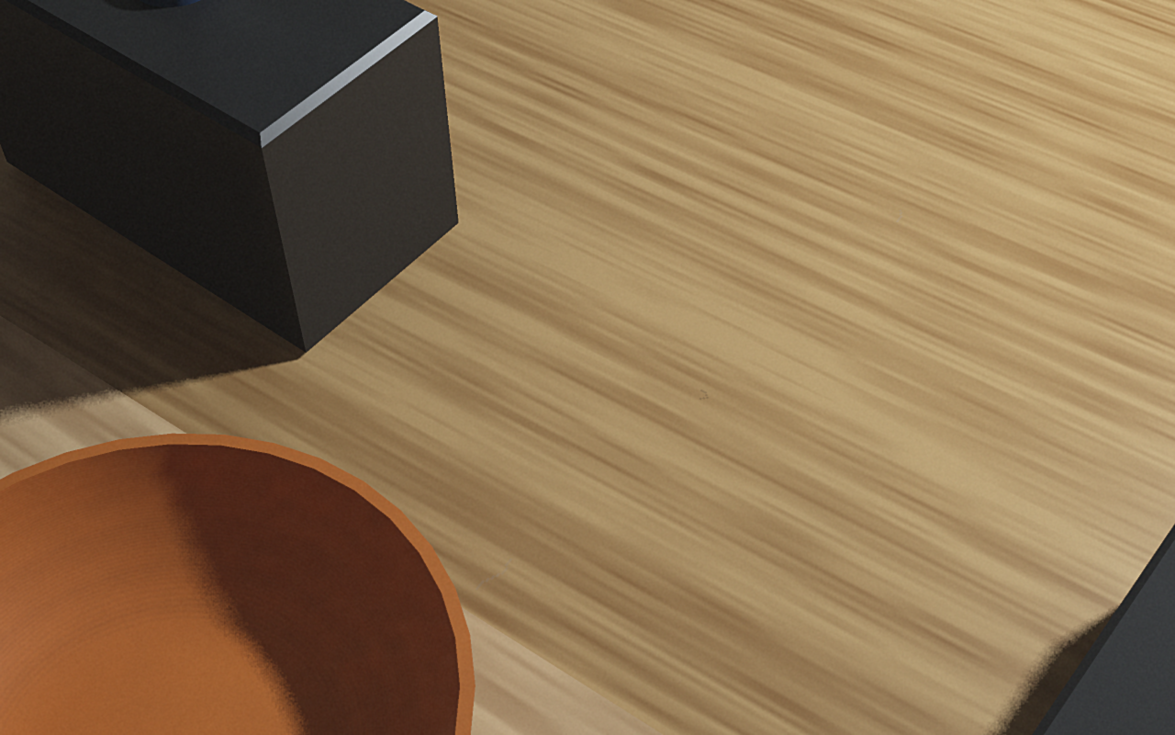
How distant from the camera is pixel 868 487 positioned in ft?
1.297

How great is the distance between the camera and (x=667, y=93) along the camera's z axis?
490mm

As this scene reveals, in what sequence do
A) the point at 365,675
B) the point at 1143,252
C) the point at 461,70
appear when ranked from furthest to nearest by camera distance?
the point at 461,70 → the point at 1143,252 → the point at 365,675

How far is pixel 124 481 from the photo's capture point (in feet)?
1.209

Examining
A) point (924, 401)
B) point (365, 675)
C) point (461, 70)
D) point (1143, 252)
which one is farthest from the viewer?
point (461, 70)

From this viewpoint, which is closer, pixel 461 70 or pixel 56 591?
pixel 56 591

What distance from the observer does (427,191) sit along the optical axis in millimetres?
433

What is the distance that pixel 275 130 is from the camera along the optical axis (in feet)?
1.224

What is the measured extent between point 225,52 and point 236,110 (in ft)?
0.070

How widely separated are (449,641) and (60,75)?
182 millimetres

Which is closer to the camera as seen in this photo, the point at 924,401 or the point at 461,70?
the point at 924,401

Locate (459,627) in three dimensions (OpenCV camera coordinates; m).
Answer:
(-0.026, 0.052, 0.334)

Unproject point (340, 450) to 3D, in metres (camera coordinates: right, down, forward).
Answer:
(-0.060, 0.020, 0.405)

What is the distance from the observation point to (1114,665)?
323 millimetres

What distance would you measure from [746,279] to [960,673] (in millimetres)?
125

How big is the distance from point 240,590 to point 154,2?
0.469ft

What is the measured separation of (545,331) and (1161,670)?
0.576ft

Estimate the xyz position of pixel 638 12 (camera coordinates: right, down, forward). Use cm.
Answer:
(1.6, -11.0, 51.5)

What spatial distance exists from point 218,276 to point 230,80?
0.063 metres

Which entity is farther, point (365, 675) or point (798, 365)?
point (798, 365)

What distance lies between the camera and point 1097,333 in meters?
0.426

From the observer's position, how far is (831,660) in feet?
1.197

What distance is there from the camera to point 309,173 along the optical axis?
1.276ft
